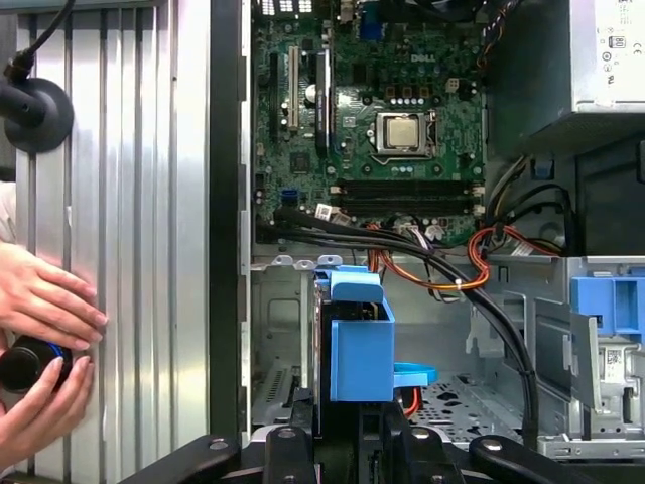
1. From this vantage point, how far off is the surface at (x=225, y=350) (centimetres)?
27
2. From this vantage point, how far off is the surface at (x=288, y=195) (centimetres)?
41
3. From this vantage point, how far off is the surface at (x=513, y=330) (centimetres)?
32
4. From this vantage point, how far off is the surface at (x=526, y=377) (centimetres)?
30
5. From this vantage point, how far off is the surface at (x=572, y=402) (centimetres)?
28
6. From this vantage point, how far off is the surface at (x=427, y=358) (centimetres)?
44
